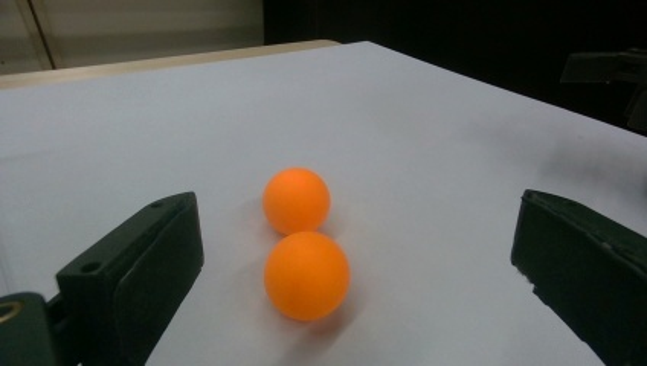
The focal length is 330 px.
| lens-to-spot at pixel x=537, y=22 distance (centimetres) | 70.9 |
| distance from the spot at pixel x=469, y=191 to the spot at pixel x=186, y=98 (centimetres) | 28.0 |
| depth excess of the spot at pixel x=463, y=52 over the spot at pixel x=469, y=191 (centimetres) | 58.3 |
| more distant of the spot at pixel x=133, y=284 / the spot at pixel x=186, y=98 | spot at pixel x=186, y=98 |
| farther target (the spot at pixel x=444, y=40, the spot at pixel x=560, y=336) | spot at pixel x=444, y=40 |
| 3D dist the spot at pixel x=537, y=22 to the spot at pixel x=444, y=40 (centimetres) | 22.4 |
